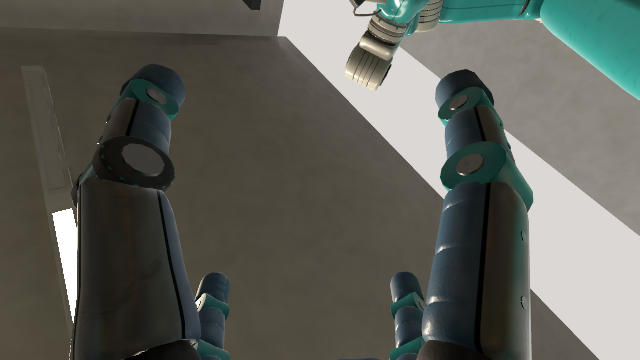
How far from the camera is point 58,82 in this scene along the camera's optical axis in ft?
12.42

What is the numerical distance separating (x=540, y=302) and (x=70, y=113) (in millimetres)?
6901

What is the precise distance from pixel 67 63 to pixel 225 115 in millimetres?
2363

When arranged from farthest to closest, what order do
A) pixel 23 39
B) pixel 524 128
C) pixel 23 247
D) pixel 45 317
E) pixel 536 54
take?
pixel 524 128 > pixel 536 54 > pixel 23 39 > pixel 23 247 > pixel 45 317

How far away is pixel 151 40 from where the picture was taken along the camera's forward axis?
5.09 metres

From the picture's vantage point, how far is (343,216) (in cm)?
381.9

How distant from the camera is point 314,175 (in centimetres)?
415.4

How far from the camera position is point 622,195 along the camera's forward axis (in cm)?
594.2

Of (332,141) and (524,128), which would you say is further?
(524,128)

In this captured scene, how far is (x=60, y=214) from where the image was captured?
261.8cm

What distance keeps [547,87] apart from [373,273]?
256.40 inches

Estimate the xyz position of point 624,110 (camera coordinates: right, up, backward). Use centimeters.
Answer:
(622.7, 142.1, -559.1)

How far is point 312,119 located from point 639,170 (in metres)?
6.83

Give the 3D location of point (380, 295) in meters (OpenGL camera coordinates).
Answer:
(0.714, -1.364, -3.228)

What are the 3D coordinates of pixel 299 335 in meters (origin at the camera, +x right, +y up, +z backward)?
(-0.202, -1.531, -2.692)

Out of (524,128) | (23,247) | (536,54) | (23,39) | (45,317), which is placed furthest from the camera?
(524,128)

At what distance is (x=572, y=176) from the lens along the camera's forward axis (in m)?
6.51

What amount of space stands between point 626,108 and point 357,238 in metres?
6.45

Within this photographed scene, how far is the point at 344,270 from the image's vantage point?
10.801ft

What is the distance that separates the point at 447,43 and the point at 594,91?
3632 millimetres

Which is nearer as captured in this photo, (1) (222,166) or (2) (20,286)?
(2) (20,286)

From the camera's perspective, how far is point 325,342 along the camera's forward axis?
272.3cm

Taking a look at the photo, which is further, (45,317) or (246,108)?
(246,108)
